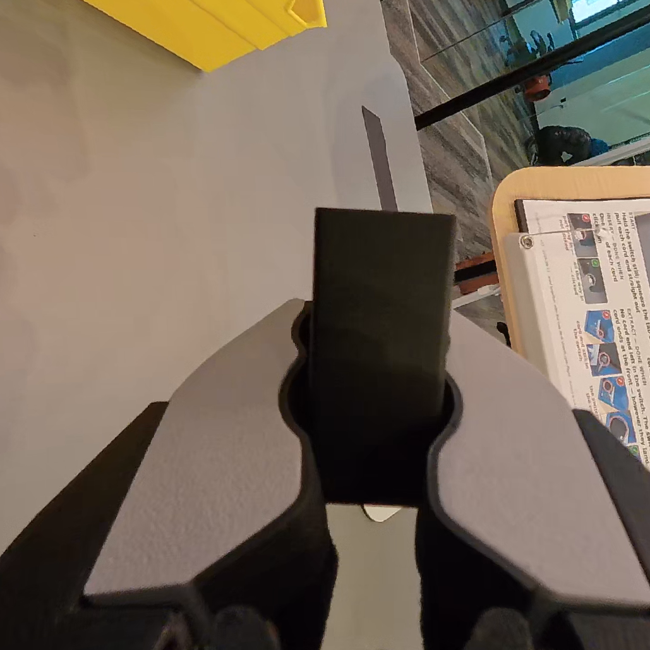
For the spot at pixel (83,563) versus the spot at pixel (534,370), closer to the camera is the spot at pixel (83,563).
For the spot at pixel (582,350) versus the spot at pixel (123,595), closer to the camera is the spot at pixel (123,595).
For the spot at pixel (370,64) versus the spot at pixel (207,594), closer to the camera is the spot at pixel (207,594).
